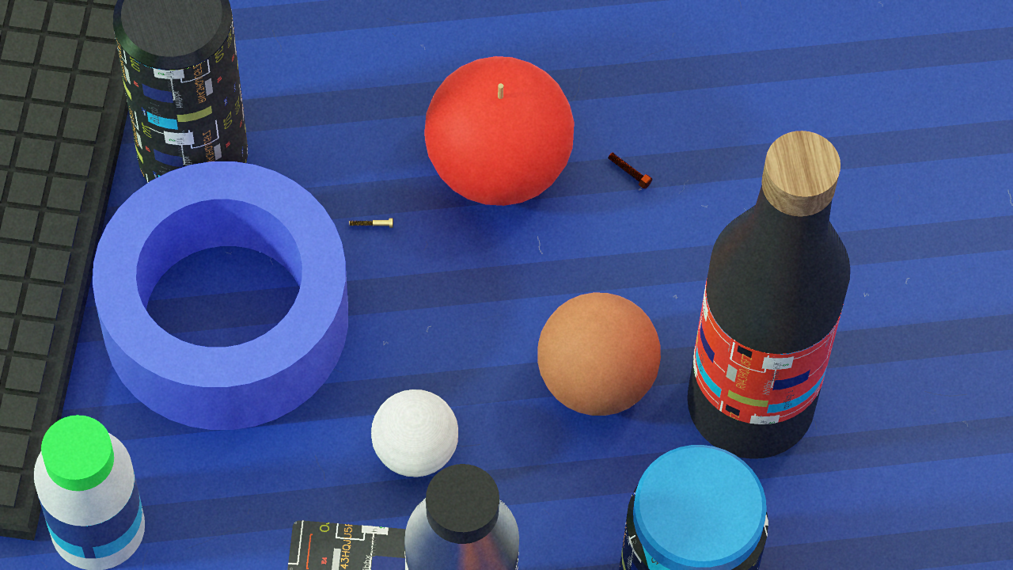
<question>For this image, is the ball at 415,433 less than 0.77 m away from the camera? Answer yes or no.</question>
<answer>no</answer>
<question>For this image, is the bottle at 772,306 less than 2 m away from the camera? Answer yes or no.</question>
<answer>yes</answer>
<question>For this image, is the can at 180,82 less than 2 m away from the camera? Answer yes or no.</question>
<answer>yes</answer>
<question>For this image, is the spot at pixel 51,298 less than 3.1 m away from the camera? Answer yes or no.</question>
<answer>yes</answer>
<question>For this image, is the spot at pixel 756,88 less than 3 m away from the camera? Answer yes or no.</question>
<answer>yes</answer>
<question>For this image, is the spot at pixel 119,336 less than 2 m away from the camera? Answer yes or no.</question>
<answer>yes</answer>
